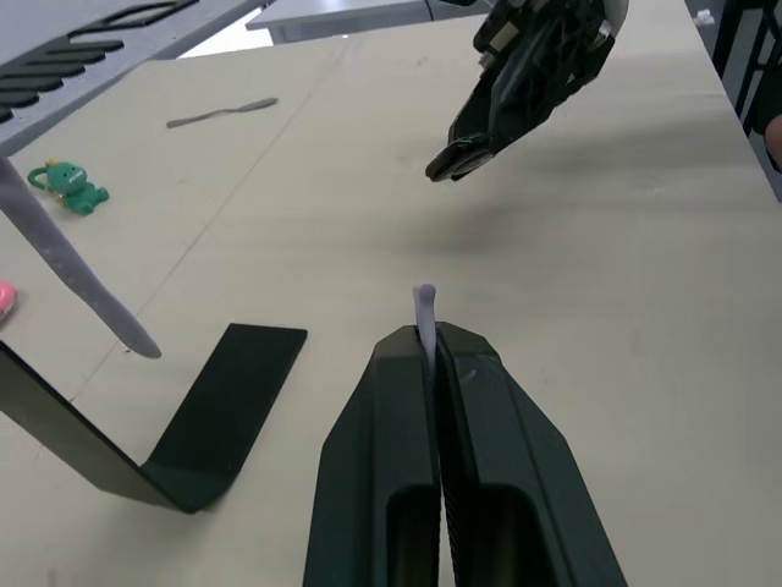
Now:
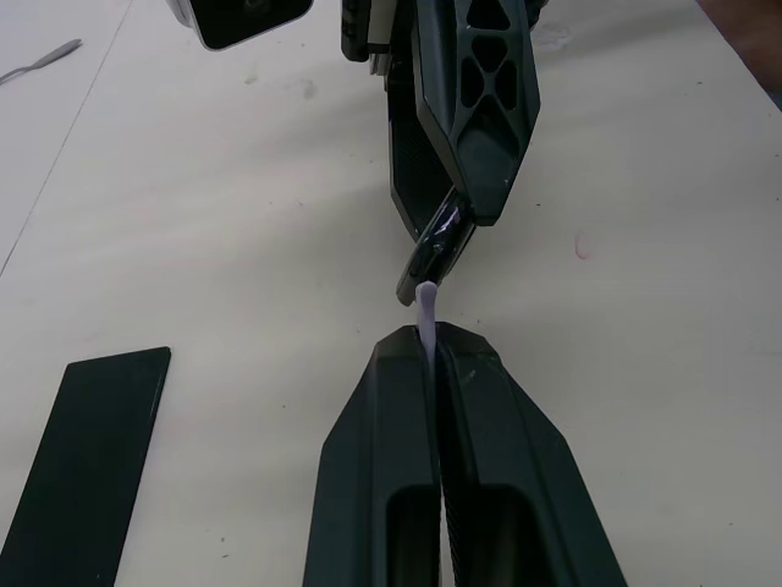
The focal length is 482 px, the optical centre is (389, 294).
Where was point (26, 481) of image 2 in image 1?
[186, 393]
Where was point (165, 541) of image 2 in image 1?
[278, 458]
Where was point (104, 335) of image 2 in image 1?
[258, 311]
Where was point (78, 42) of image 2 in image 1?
[275, 100]
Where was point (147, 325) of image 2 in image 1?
[292, 312]
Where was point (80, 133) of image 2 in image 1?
[265, 165]
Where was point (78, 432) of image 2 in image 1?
[229, 370]
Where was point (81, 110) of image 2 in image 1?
[269, 148]
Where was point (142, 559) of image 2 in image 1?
[259, 465]
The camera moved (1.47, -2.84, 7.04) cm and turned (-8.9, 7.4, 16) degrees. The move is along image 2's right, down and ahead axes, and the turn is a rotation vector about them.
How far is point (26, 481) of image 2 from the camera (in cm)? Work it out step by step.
In image 1: (186, 393)
Lens distortion: small
Without the rotation = (186, 393) rotated by (8.9, -7.4, -16) degrees = (143, 383)
Parallax in x = 143 - 26 = 117 px
Pixels from centre = 143 - 389 = -246 px
Depth = (focal length * move right - pixels from centre * move ahead) / parallax = (482 * 1.47 - (-246) * 7.04) / 117 = (708.54 - (-1731.84)) / 117 = 2440.38 / 117 = 20.9 cm
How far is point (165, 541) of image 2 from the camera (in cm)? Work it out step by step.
In image 1: (278, 458)
Lens distortion: small
Without the rotation = (278, 458) rotated by (8.9, -7.4, -16) degrees = (257, 415)
Parallax in y = 415 - 541 = -126 px
Pixels from centre = 415 - 294 = 121 px
Depth = (focal length * move down - pixels from centre * move ahead) / parallax = (482 * (-2.84) - 121 * 7.04) / (-126) = (-1368.88 - 851.84) / (-126) = -2220.72 / (-126) = 17.6 cm
